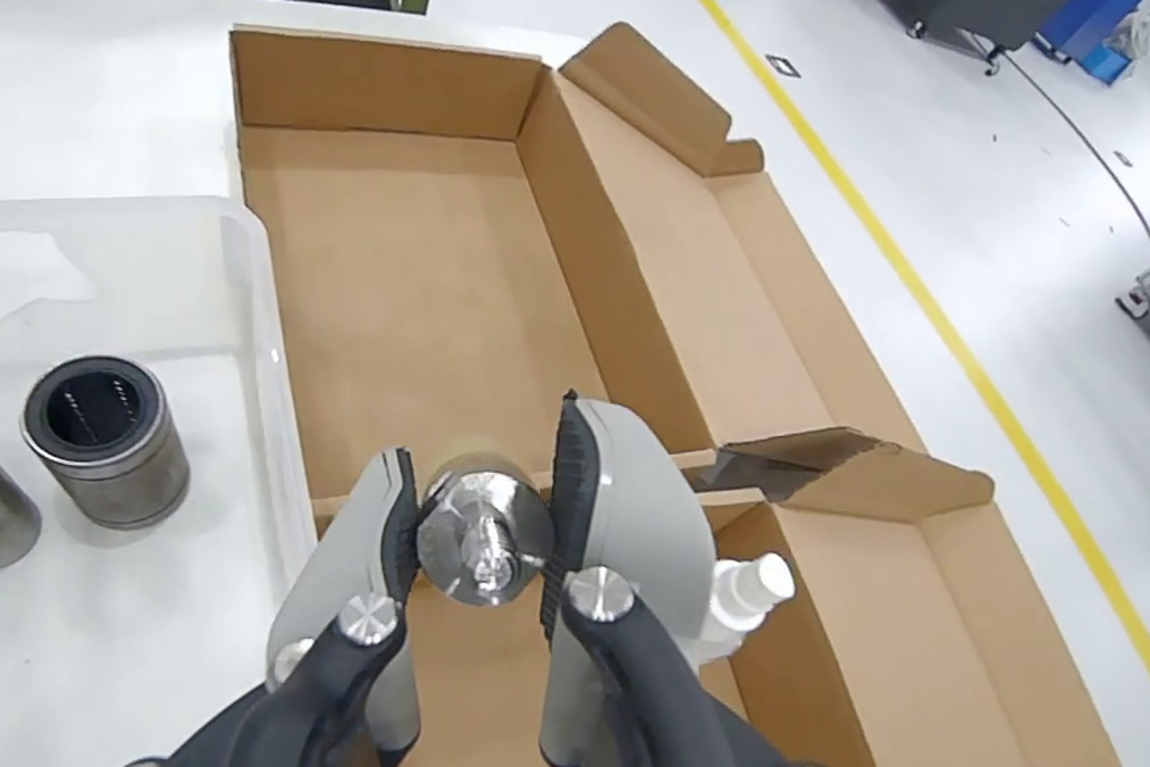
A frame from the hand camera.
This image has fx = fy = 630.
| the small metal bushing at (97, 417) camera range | 27.5 centimeters |
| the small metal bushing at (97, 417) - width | 5.2 centimeters |
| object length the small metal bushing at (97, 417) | 7.9 centimeters |
